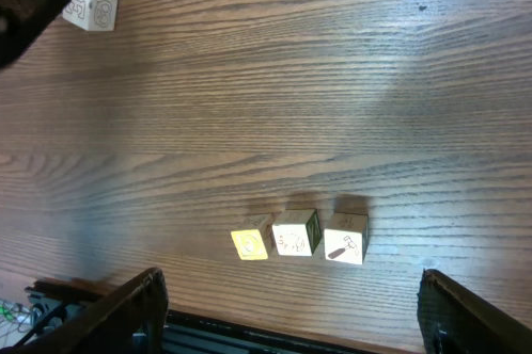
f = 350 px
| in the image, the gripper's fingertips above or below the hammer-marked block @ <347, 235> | below |
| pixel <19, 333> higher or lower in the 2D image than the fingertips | lower |
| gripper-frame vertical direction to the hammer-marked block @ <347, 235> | down |
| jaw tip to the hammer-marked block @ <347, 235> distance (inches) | 7.1 |
